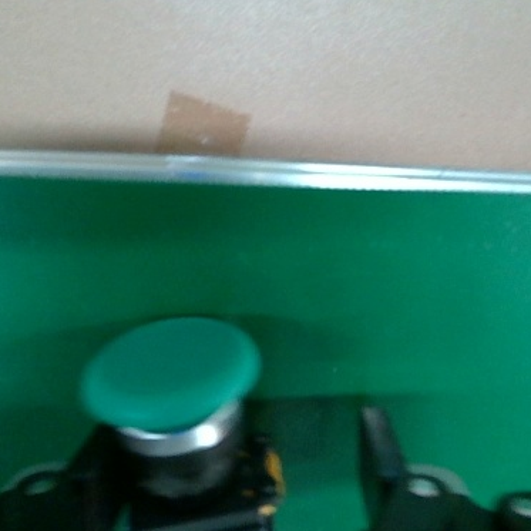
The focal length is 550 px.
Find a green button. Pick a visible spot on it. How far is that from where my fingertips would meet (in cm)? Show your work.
Where the fingertips would meet: at (253, 433), depth ≈ 16.4 cm
Green button: at (167, 373), depth ≈ 12.2 cm
Ahead = object depth - fingertip depth = 12.2 - 16.4 = -4.2 cm
Right of the fingertips ≈ -1.6 cm
Down from the fingertips ≈ -2.9 cm
Total distance = √(ahead² + right² + down²) = √((-4.2)² + (-1.6)² + (-2.9)²) = 5.3 cm
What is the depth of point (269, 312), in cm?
14.1
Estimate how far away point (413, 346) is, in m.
0.149
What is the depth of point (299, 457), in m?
0.154
